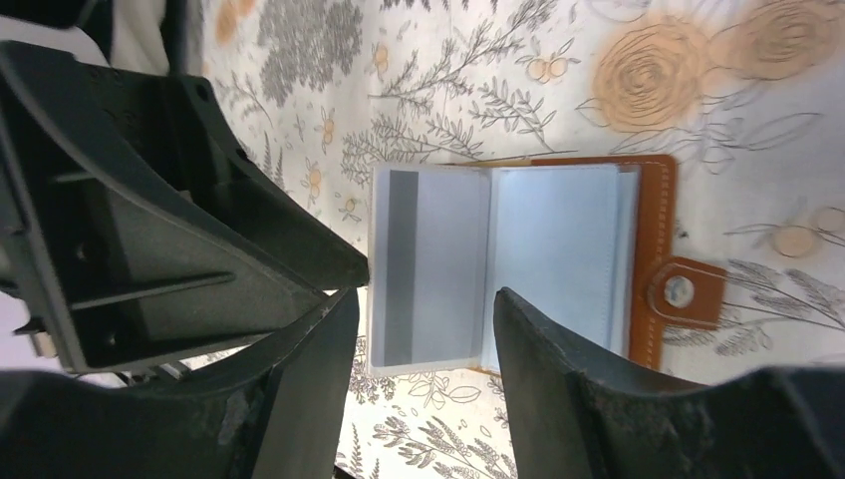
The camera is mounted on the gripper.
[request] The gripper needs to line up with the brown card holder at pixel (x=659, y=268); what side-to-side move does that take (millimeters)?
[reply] right by 88 mm
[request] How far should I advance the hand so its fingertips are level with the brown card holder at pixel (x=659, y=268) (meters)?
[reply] 0.014 m
